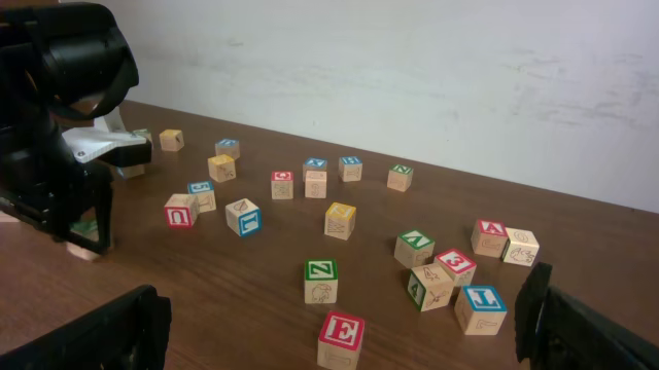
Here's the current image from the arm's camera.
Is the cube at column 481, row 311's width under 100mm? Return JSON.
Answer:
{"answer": true}
